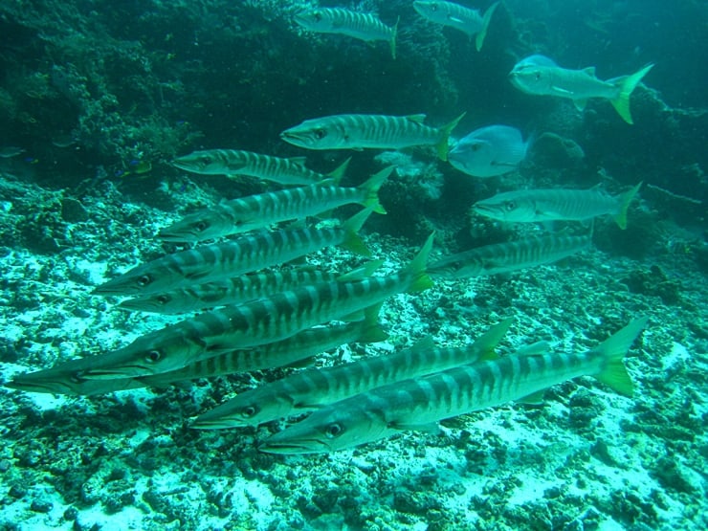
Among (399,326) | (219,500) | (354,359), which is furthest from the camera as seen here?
(399,326)

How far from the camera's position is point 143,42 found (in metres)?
10.4

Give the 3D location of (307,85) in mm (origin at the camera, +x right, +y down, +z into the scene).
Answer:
(-1151, -4463, 10055)

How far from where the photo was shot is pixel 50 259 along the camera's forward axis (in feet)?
18.8

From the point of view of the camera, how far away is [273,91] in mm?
9672

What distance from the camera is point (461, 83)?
14469 mm

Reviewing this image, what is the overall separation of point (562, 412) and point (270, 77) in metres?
8.96

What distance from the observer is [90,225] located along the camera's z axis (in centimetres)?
645

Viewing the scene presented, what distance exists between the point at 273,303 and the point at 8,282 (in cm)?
390

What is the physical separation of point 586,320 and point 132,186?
8506 millimetres

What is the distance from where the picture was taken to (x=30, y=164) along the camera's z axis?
284 inches

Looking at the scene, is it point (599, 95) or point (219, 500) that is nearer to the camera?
point (219, 500)

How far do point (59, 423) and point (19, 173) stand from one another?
562 centimetres

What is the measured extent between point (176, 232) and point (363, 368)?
102 inches

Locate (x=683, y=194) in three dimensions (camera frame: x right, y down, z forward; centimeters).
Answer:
(1146, -246, 1409)

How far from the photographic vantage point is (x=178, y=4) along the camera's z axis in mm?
10273

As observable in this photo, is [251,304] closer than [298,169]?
Yes

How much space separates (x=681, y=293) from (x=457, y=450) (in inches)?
312

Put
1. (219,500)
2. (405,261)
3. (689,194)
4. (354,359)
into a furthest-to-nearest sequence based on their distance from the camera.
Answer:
(689,194)
(405,261)
(354,359)
(219,500)

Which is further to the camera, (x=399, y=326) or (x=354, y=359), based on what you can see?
(x=399, y=326)

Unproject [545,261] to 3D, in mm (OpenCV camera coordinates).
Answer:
(2942, -59, 6215)

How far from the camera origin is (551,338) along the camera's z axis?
638 cm

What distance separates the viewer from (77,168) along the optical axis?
296 inches
